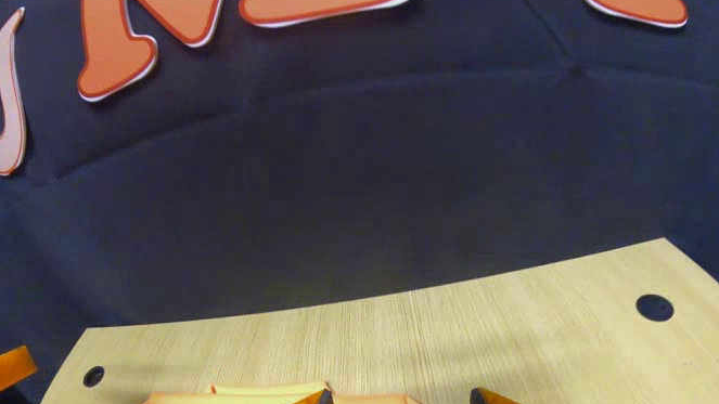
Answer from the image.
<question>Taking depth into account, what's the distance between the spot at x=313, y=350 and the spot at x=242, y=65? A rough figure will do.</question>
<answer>Around 35 cm</answer>
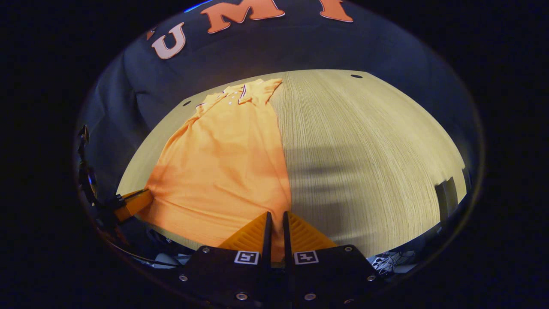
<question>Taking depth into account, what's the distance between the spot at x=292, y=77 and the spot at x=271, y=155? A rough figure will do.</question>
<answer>Around 45 cm</answer>
